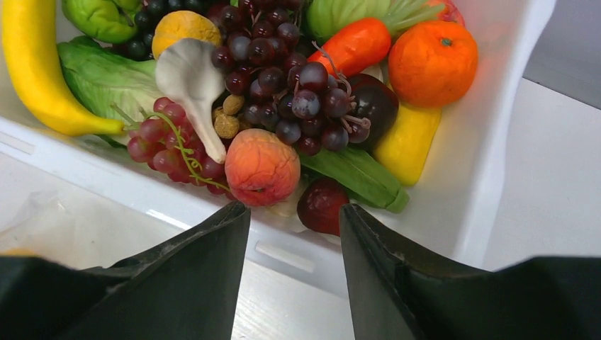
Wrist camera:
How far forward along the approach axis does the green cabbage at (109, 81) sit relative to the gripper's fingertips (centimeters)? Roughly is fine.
15
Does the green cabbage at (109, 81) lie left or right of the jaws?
left
